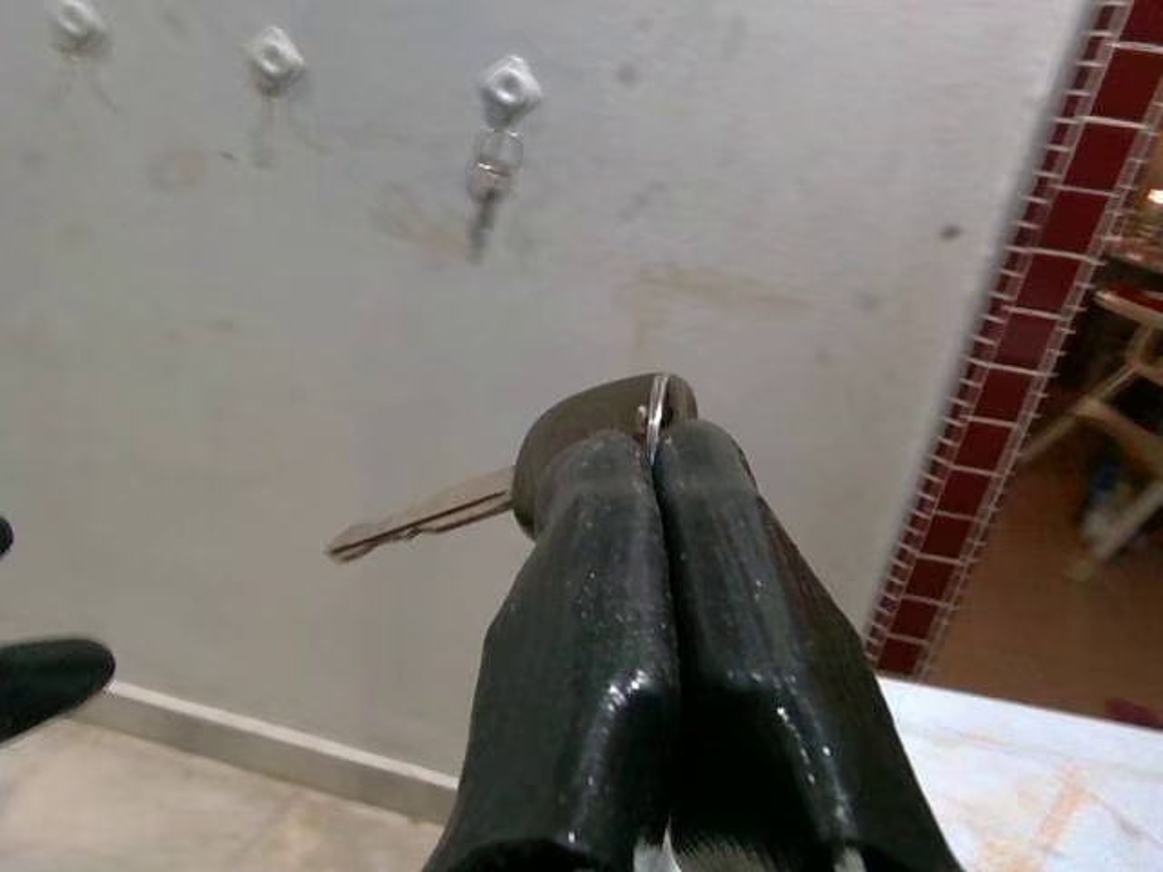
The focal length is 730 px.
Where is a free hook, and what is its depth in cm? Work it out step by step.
Pixel: (275, 55)
Edges: (253, 36), (290, 85)
Size in pixels = √((290 - 253)² + (85 - 36)²) = 61 px
Physical size ≈ 5.8 cm
Depth = focal length · physical size / size in pixels = 730 · 5.8 / 61 = 69.4 cm
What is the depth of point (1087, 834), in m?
0.288
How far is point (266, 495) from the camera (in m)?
0.879
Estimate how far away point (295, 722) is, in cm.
98.8
